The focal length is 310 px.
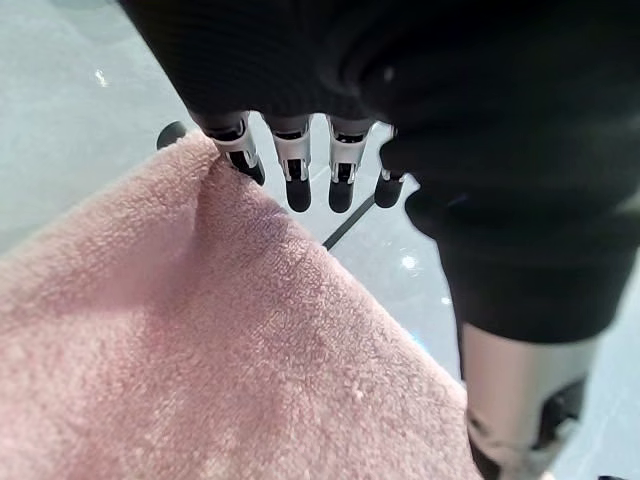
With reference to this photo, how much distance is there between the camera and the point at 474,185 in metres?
0.054

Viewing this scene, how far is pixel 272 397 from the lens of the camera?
0.436 ft

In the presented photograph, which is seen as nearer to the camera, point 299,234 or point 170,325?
point 170,325

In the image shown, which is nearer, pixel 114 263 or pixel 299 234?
pixel 114 263

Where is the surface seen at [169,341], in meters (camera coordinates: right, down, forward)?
(-0.065, 0.034, 0.129)

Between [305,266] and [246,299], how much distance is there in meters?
0.032

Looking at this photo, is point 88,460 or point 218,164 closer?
point 88,460

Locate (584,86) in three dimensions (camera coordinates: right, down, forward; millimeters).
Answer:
(34, -23, 41)

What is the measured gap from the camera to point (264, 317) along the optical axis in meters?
0.143

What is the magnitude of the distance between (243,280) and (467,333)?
100mm

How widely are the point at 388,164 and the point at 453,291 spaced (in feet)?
0.107

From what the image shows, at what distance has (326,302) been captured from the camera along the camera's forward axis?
153 millimetres

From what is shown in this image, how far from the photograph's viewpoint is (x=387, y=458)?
0.140 metres

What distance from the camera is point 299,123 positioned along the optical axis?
0.105 m

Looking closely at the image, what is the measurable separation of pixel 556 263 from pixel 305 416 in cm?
11.8

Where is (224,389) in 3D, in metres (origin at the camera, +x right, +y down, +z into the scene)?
(-0.044, 0.055, 0.133)

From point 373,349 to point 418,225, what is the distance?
9.8 cm

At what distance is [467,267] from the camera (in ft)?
0.202

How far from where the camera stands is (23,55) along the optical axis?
17.7 centimetres

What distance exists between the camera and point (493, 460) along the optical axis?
0.080 metres

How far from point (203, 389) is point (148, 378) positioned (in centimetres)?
2.1
